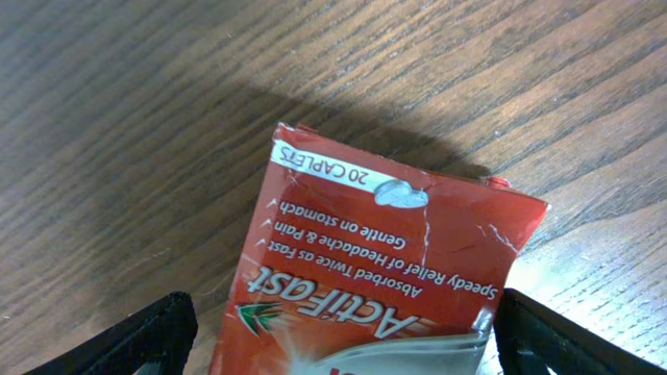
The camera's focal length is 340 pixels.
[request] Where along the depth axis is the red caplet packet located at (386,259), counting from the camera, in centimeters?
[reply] 8.2 cm.
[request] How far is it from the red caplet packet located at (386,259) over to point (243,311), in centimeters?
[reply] 3.9 cm.
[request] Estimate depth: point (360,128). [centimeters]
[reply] 11.7 cm.
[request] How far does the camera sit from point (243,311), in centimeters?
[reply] 8.6 cm.
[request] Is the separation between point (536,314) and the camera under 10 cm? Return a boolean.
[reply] True
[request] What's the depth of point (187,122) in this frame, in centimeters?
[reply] 12.0 cm.
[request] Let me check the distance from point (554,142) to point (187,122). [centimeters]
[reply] 12.8 cm.
